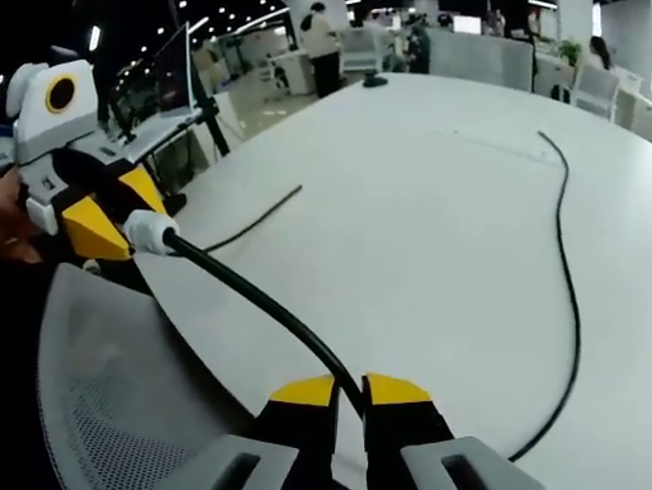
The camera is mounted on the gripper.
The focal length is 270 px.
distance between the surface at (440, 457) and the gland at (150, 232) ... 13.2 centimeters.
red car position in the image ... Not visible.
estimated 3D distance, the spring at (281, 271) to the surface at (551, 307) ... No spring in view.
